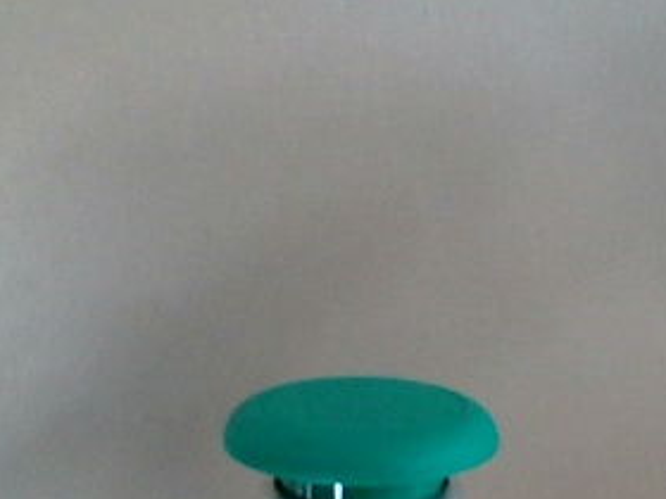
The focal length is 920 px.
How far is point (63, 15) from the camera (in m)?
0.266
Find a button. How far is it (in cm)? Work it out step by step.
Pixel: (362, 428)
Endpoints: (224, 439), (500, 439)
Size in the image = 500 - 224 = 276 px
True size ≈ 3.7 cm
Depth = focal length × true size / size in the image = 920 × 3.7 / 276 = 12.3 cm
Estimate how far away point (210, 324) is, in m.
0.302
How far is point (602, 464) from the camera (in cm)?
32.5
